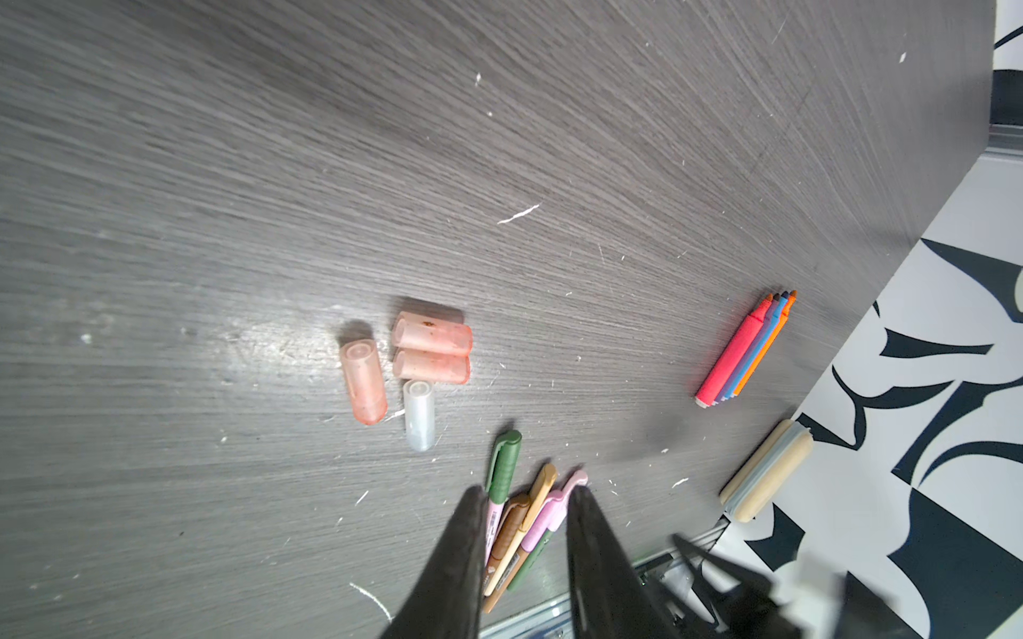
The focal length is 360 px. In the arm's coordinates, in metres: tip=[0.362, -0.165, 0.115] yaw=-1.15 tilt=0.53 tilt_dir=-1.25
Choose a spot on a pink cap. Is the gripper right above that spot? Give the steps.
Pink cap: pixel (360, 360)
Going straight down, the gripper lands at: (418, 332)
Offset right in the picture ≈ -0.025 m
Offset up in the picture ≈ -0.005 m
Picture right, in the arm's axes = (cos(yaw), sin(yaw)) = (cos(-1.15), sin(-1.15)) = (0.408, -0.913)
Picture up, in the arm's axes = (-sin(yaw), cos(yaw)) = (0.913, 0.408)
Move = offset right × picture right + offset up × picture up = -0.025 × (0.408, -0.913) + (-0.005) × (0.913, 0.408) = (-0.015, 0.021) m
Goal = tip + move = (0.362, -0.165) + (-0.015, 0.021) = (0.347, -0.144) m
Length of the move = √((-0.015)² + 0.021²) = 0.026 m
Lined up (within 0.02 m)? 0.026 ≥ 0.02, so no
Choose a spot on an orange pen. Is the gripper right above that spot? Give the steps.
Orange pen: pixel (786, 309)
Going straight down, the gripper lands at: (418, 332)
Offset right in the picture ≈ 0.369 m
Offset up in the picture ≈ -0.093 m (measured in the arm's xy plane; from this camera angle, the point appears above the landing spot)
Picture right, in the arm's axes = (cos(yaw), sin(yaw)) = (cos(-1.15), sin(-1.15)) = (0.408, -0.913)
Picture up, in the arm's axes = (-sin(yaw), cos(yaw)) = (0.913, 0.408)
Move = offset right × picture right + offset up × picture up = 0.369 × (0.408, -0.913) + (-0.093) × (0.913, 0.408) = (0.066, -0.375) m
Goal = tip + move = (0.362, -0.165) + (0.066, -0.375) = (0.428, -0.540) m
Length of the move = √(0.066² + (-0.375)²) = 0.381 m
Lined up (within 0.02 m)? 0.381 ≥ 0.02, so no
